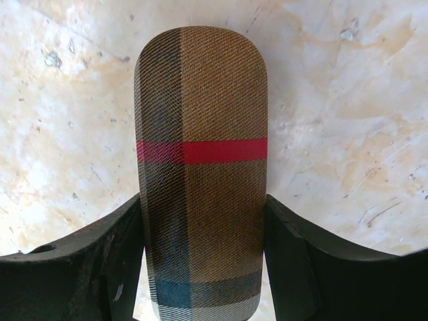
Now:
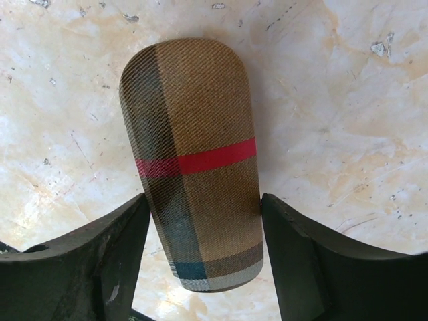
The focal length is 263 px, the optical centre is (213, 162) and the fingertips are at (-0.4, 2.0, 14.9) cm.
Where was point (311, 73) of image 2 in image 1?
[290, 70]
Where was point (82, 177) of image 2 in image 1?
[105, 205]
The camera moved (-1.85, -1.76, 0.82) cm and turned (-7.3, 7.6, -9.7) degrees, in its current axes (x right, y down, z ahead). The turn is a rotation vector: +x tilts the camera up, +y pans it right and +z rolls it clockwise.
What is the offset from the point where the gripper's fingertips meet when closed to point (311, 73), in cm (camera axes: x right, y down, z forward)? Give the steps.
Same point in image 1: (290, 70)
Lens distortion: small
Without the rotation = (290, 70) rotated by (7.3, -7.6, 9.7) degrees = (274, 46)
Disparity in x = 274 - 311 = -37 px
Pixels from centre = 274 - 213 = 61 px
Depth = (focal length * move right - pixels from centre * move ahead) / disparity = (263 * (-1.85) - 61 * 0.82) / (-37) = (-486.55 - 50.02) / (-37) = -536.57 / (-37) = 14.5 cm
Right of the camera = (x - centre x) * depth / focal length = (311 - 213) * 14.5 / 263 = 5.4 cm
Down from the camera = (y - centre y) * depth / focal length = (73 - 162) * 14.5 / 263 = -4.9 cm
Offset = (right, down, depth) - fingertips = (5.4, -4.9, 14.5) - (-0.4, 2.0, 14.9) = (5.8, -6.9, -0.4) cm
Between the fingers? no
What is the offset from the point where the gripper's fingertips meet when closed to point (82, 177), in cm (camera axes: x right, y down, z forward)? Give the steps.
Same point in image 1: (105, 205)
Lens distortion: small
Without the rotation = (105, 205) rotated by (7.3, -7.6, 9.7) degrees = (60, 150)
Disparity in y = 150 - 177 = -27 px
Pixels from centre = 150 - 162 = -12 px
Depth = (focal length * move down - pixels from centre * move ahead) / disparity = (263 * (-1.76) - (-12) * 0.82) / (-27) = (-462.88 - (-9.84)) / (-27) = -453.04 / (-27) = 16.8 cm
Right of the camera = (x - centre x) * depth / focal length = (82 - 213) * 16.8 / 263 = -8.4 cm
Down from the camera = (y - centre y) * depth / focal length = (177 - 162) * 16.8 / 263 = 1.0 cm
Offset = (right, down, depth) - fingertips = (-8.4, 1.0, 16.8) - (-0.4, 2.0, 14.9) = (-8.0, -1.0, 1.9) cm
Between the fingers? no
